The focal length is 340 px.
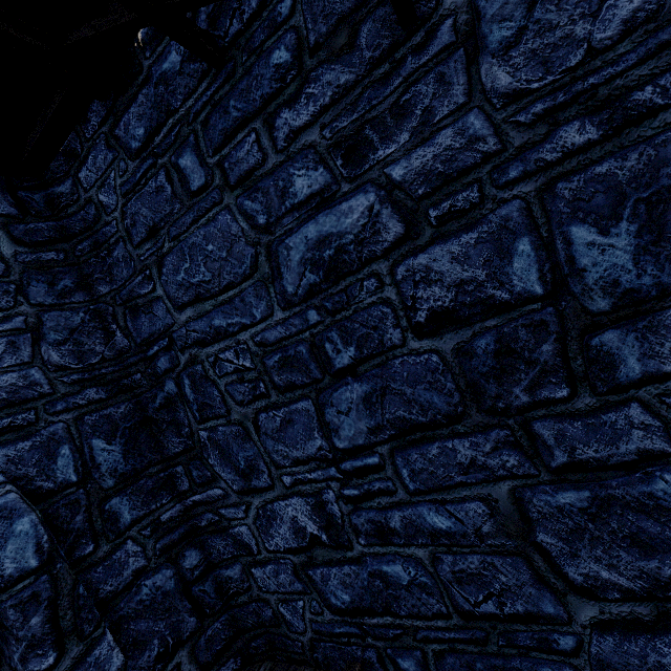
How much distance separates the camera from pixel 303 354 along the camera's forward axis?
2.81 meters

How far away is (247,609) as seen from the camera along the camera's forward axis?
12.2 ft

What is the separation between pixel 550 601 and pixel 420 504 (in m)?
1.01

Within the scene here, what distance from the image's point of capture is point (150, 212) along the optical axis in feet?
10.8

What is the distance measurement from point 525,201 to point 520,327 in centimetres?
74

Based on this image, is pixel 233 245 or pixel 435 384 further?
pixel 233 245

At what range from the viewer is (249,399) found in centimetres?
318

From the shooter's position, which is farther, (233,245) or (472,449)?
(233,245)

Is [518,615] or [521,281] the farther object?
[518,615]

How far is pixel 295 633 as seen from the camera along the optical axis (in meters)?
3.53

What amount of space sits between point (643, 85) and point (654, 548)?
2534 millimetres

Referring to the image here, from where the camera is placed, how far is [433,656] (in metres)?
2.81

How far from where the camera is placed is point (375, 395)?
8.49ft

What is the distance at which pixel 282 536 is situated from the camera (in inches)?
131

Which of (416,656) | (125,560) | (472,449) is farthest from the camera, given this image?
(125,560)

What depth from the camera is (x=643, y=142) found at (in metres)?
1.67

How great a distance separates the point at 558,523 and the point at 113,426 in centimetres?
406

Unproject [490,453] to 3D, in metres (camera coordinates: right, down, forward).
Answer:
(1.06, 0.81, 2.29)

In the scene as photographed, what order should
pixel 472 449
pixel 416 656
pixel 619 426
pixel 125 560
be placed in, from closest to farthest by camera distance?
pixel 619 426 → pixel 472 449 → pixel 416 656 → pixel 125 560

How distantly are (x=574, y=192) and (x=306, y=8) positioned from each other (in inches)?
83.0

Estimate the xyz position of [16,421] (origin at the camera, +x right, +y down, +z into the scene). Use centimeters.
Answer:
(-281, 76, 296)

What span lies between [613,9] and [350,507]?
11.6ft

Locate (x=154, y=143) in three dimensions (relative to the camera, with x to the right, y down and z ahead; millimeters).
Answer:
(-1662, -1768, 3084)
